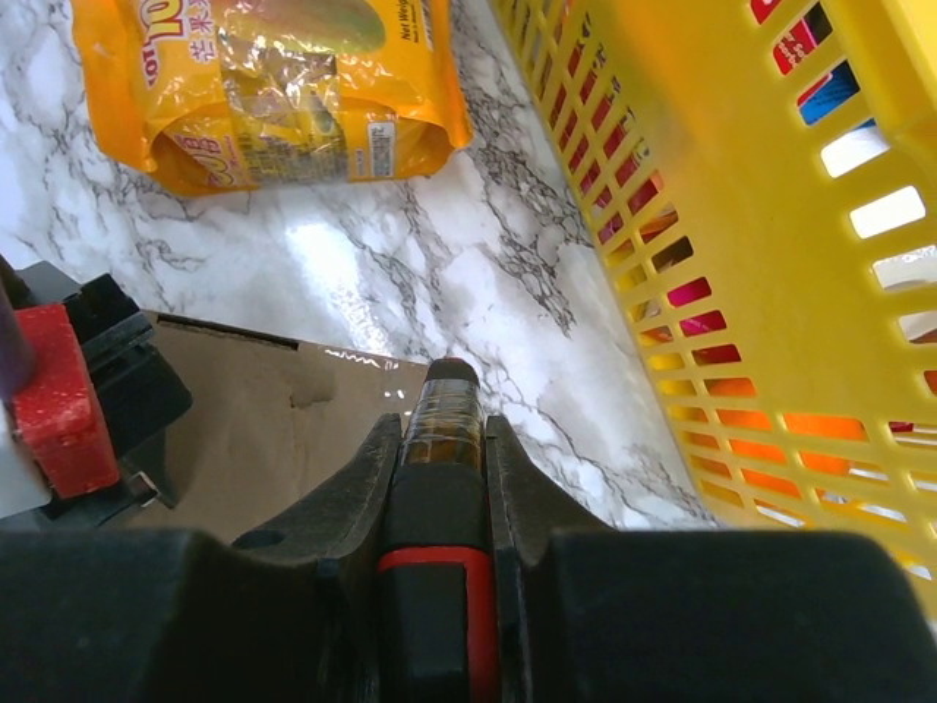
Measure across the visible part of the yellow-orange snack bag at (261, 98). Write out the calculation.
Real size ≈ 17.6 cm
Edge pixels: (87, 98), (463, 98)
Apparent size = 463 - 87 = 376 px
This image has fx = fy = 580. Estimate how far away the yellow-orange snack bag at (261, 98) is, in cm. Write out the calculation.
Distance = focal length × real size / apparent size = 580 × 17.6 / 376 = 27.1 cm
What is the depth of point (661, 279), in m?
0.269
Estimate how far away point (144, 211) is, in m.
0.308
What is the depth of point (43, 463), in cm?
6.4
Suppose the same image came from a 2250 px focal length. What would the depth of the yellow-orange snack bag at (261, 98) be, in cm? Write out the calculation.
Distance = focal length × real size / apparent size = 2250 × 17.6 / 376 = 105.3 cm
